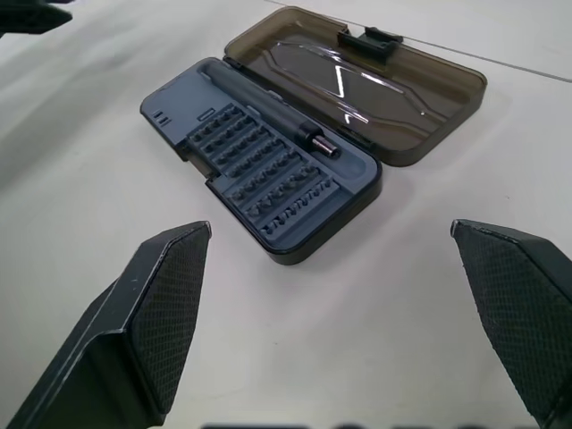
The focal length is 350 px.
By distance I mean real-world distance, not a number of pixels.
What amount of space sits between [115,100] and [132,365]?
32.9cm

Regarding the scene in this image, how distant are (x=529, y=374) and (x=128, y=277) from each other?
8.2 cm

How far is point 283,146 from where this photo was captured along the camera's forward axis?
217 millimetres

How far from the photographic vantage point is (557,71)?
0.704 ft

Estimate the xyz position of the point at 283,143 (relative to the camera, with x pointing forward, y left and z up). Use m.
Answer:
(0.216, -0.002, 0.043)

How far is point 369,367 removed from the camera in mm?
144

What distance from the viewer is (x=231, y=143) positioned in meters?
0.230

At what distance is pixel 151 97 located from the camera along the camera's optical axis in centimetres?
28.2

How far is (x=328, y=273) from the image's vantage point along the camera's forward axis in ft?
0.582

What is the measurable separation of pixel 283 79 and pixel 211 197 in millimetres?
115

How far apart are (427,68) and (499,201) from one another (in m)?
0.112

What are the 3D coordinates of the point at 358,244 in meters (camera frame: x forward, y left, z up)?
(0.183, -0.040, -0.016)

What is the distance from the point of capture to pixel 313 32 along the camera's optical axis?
0.301 m

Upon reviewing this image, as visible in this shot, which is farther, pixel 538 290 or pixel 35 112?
pixel 35 112

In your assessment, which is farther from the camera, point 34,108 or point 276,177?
point 34,108

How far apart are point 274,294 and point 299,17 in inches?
10.08

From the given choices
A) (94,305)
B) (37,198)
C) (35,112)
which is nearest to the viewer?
(94,305)

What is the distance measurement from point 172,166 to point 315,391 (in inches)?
7.12

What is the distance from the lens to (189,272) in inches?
3.29

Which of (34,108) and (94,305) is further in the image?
(34,108)

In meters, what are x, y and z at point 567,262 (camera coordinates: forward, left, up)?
(0.069, -0.057, -0.010)

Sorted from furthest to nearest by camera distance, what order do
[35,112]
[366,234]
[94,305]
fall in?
1. [35,112]
2. [366,234]
3. [94,305]

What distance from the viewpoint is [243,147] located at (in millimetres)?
223
